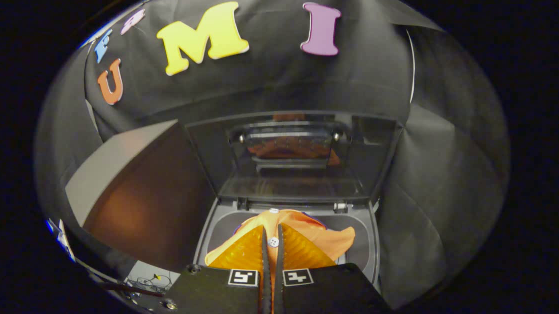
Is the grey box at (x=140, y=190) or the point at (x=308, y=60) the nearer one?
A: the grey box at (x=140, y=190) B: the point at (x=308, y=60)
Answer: A
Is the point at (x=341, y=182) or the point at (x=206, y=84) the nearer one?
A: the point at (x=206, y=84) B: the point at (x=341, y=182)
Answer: B
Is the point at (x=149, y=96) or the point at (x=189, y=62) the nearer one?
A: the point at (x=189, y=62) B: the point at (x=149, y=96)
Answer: A
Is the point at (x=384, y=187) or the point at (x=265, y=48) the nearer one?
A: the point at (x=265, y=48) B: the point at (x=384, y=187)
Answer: A
